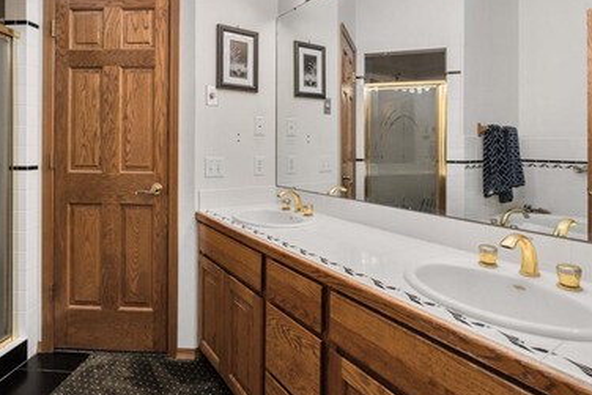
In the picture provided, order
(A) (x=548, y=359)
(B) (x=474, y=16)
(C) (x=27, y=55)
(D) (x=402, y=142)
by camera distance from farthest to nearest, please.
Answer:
(C) (x=27, y=55) → (D) (x=402, y=142) → (B) (x=474, y=16) → (A) (x=548, y=359)

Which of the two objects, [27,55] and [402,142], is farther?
[27,55]

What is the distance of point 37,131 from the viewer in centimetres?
213

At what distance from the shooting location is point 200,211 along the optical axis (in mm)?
2152

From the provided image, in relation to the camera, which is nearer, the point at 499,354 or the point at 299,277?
the point at 499,354

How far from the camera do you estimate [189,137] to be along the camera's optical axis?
215 cm

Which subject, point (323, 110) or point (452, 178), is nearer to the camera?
point (452, 178)

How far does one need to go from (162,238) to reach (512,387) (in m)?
1.86

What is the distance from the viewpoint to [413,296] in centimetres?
96

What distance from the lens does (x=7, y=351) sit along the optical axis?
210 centimetres

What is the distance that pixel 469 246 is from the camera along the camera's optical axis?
136 cm

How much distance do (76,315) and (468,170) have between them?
215 centimetres

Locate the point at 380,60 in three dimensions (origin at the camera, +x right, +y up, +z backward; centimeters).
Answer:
(35, 58, -160)

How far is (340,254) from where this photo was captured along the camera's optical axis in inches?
52.2

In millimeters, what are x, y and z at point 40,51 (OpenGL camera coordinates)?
(-1403, 809, -2074)

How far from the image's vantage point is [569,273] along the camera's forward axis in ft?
3.27

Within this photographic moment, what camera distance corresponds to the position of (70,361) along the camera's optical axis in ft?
7.33

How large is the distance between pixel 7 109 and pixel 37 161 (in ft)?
1.01

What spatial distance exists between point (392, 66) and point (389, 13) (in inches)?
9.0

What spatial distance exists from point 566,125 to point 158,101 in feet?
6.09

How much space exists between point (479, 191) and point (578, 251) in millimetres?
313

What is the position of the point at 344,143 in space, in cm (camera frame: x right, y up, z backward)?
(23, 27, -188)

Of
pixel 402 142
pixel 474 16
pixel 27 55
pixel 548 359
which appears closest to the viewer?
pixel 548 359
